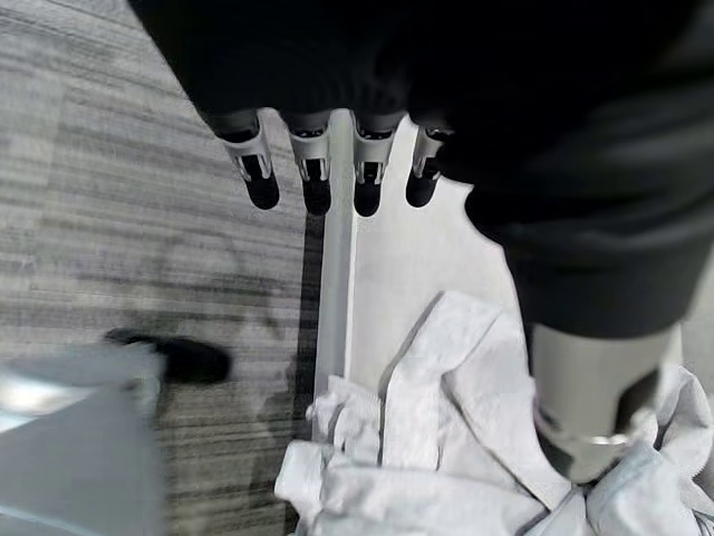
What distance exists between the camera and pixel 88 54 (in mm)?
544

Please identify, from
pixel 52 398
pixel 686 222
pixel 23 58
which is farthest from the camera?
pixel 23 58

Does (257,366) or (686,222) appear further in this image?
(257,366)

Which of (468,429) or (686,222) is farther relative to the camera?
(468,429)

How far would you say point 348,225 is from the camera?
0.375 meters

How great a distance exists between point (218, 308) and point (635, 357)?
0.607m

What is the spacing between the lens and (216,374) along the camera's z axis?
22.95 inches

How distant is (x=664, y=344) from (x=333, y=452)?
29.6cm

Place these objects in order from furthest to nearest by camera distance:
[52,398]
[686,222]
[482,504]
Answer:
[482,504] > [52,398] > [686,222]

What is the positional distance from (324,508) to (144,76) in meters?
0.687

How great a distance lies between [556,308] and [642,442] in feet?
1.122

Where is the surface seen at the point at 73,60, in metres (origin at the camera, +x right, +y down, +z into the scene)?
(-0.450, -0.350, 0.534)

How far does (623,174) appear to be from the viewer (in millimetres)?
48

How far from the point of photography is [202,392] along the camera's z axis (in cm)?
57.0

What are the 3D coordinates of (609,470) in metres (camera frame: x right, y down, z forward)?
(0.208, 0.156, 0.297)

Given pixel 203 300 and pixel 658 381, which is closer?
pixel 658 381

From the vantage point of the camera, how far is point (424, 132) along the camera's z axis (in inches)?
4.29

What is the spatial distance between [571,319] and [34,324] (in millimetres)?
658

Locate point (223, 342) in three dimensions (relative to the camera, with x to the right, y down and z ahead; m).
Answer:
(-0.238, 0.093, 0.591)

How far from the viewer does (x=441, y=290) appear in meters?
0.312

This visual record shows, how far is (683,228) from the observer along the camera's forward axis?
0.166ft

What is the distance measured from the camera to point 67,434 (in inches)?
7.45

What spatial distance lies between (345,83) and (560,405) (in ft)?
0.268
